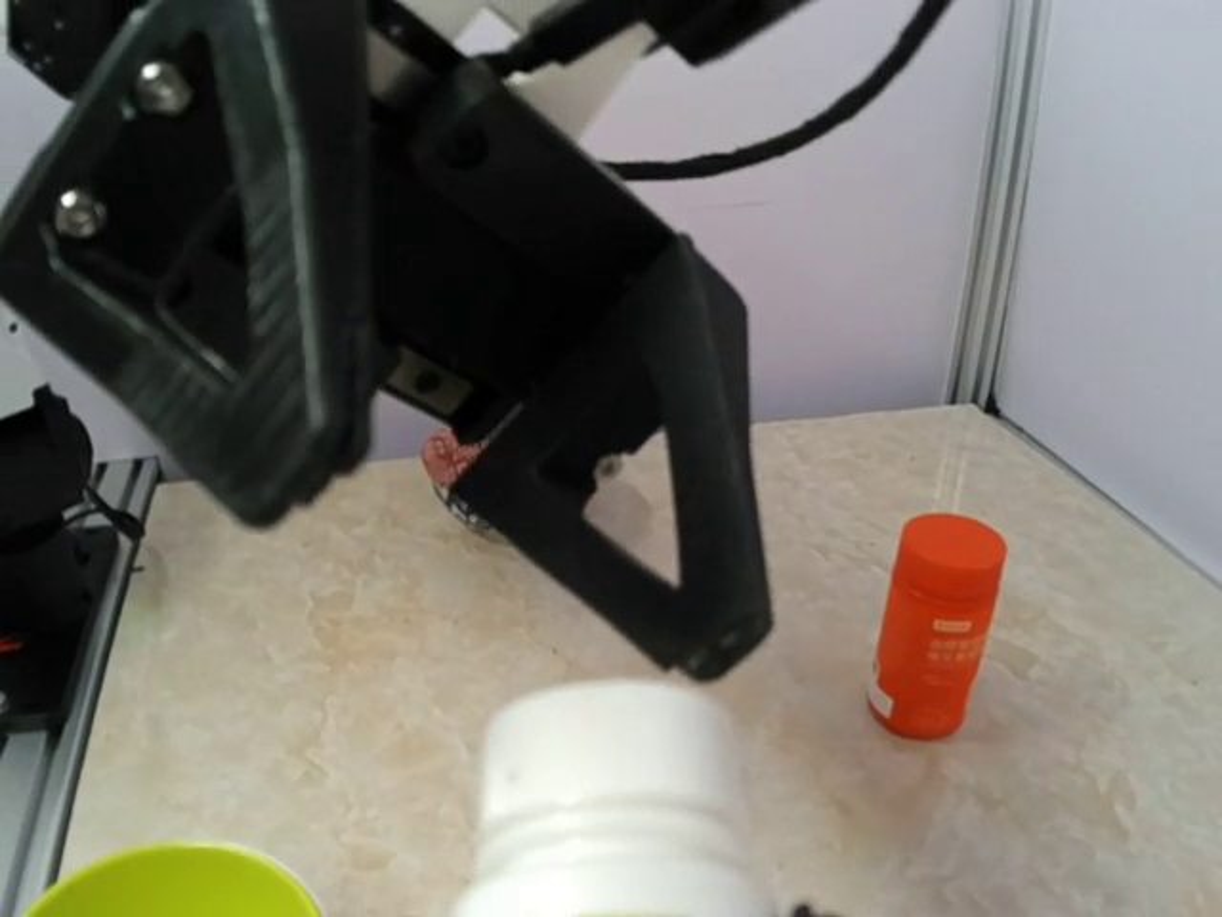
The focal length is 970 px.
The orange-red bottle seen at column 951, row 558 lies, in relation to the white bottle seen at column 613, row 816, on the right side of it in the image.
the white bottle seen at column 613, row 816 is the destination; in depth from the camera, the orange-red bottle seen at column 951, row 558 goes closer
